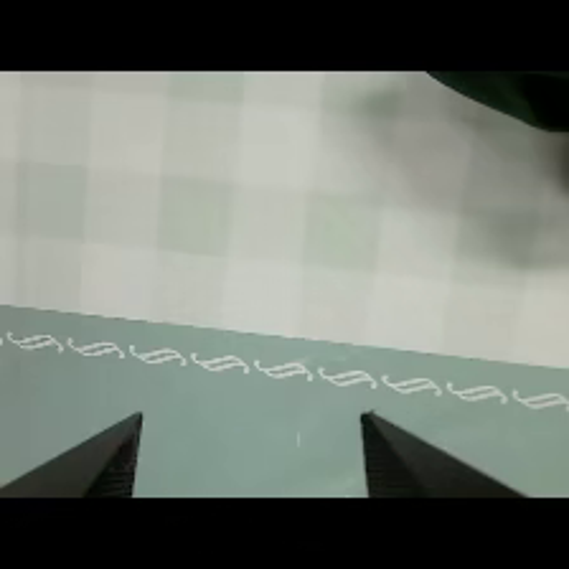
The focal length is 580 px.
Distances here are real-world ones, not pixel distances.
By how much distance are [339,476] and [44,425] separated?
17.5 centimetres

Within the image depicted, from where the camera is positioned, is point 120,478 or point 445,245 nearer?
point 120,478

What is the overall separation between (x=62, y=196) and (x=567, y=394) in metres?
0.30

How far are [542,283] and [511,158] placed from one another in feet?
0.23

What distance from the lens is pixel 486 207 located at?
1.012 ft

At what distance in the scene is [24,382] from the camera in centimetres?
33.9

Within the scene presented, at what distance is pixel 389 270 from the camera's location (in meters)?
0.32

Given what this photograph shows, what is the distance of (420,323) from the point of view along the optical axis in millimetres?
320

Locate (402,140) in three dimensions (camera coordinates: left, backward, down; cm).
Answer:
(-8.1, -30.4, -9.2)

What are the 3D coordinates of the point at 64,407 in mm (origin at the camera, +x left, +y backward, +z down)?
(106, -340, 54)

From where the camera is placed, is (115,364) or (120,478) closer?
(120,478)

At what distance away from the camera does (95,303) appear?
12.91 inches

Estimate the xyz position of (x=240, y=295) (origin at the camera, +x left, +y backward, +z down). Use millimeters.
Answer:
(4, -322, -11)

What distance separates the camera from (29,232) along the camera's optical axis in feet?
1.06

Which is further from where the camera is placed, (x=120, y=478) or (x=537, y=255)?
(x=537, y=255)

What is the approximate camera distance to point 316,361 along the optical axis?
0.33 m

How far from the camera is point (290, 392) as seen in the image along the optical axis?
33.1cm

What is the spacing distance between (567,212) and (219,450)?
0.754 feet

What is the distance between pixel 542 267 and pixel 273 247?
145mm

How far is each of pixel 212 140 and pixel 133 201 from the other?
0.176ft

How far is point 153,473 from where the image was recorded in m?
0.34
